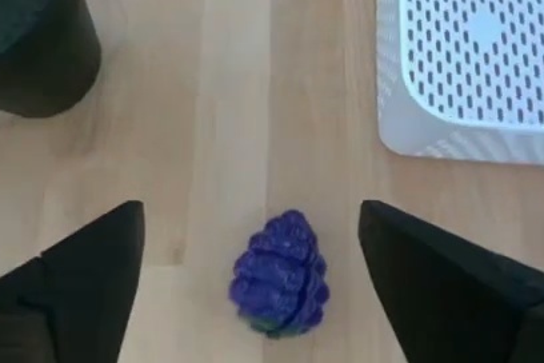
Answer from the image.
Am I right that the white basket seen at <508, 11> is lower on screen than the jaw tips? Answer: No.
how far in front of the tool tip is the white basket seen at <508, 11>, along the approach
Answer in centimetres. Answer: 18.1 cm.
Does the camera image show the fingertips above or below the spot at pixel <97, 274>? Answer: Above.
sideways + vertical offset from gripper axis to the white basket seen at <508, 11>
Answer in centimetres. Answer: 17.0 cm to the right, then 4.5 cm up.
